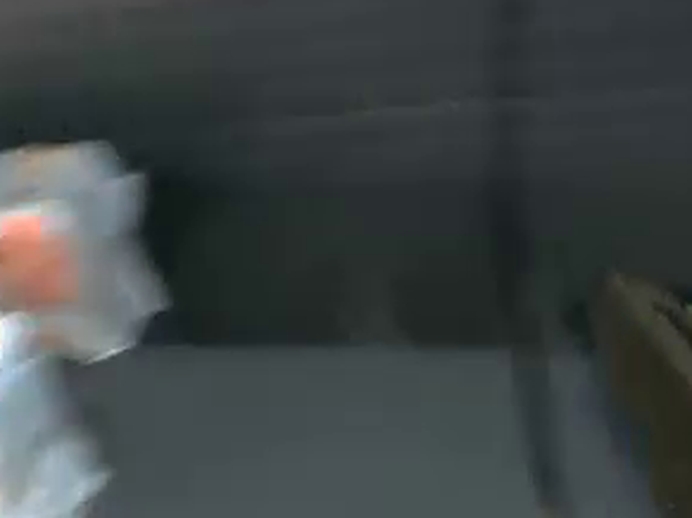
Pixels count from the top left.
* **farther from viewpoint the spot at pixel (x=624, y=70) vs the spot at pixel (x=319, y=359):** the spot at pixel (x=624, y=70)
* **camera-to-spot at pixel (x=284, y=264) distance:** 48.4 cm
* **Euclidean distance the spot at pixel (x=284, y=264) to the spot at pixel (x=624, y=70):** 22.8 cm
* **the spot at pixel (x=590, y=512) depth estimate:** 33.8 cm
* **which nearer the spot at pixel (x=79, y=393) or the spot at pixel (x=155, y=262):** the spot at pixel (x=79, y=393)
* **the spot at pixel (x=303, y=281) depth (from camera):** 47.0 cm
